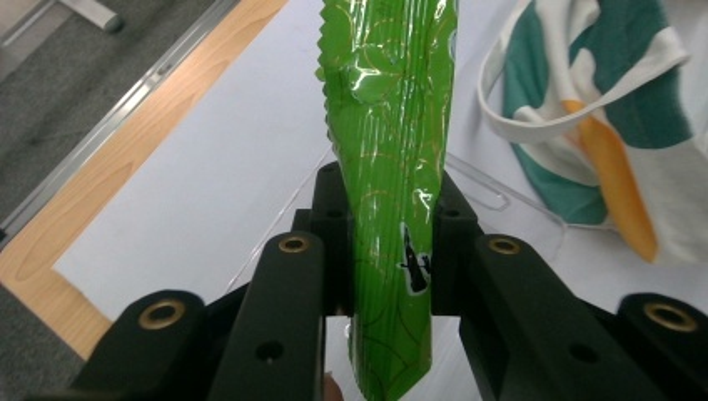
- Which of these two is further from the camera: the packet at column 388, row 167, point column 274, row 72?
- Point column 274, row 72 sits farther back.
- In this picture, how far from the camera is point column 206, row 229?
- 30.7 centimeters or so.
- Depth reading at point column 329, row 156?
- Somewhere near 32.3 centimeters.
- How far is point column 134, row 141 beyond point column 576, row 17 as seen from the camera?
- Point column 134, row 141 is 7.3 centimeters farther back.
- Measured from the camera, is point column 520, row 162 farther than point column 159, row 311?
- Yes.
